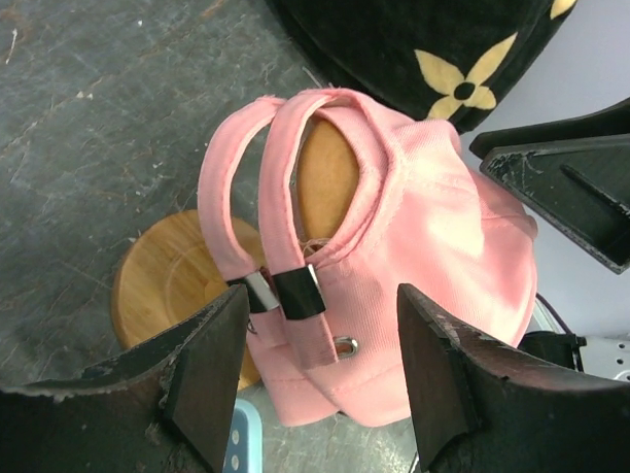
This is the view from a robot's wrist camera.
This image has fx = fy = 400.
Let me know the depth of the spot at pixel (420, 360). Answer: Around 10.7 cm.
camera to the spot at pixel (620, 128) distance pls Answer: Around 22.2 cm.
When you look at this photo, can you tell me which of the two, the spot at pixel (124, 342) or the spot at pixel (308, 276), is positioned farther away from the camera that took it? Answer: The spot at pixel (124, 342).
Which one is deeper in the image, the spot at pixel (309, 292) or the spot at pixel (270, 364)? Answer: The spot at pixel (270, 364).
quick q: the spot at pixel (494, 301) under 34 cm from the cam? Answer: Yes.
